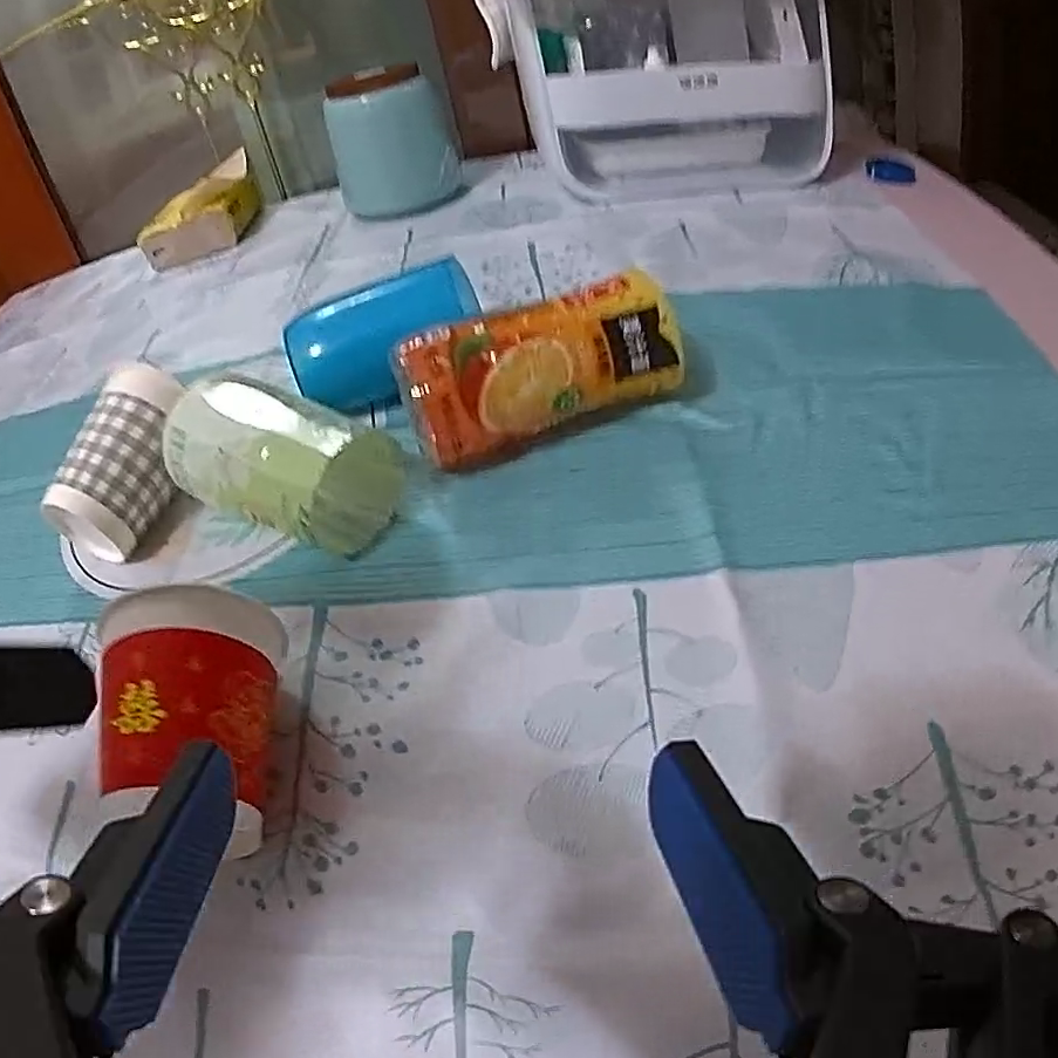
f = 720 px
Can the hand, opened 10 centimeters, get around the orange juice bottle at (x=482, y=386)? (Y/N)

Y

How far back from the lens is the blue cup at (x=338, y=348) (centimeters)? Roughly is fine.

35 centimeters

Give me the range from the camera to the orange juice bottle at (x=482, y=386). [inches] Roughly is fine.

12 inches

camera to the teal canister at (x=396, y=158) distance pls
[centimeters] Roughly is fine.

56 centimeters

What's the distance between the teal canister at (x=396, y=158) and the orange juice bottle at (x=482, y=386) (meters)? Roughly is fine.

0.38 meters

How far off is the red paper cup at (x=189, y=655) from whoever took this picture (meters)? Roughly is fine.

0.21 meters

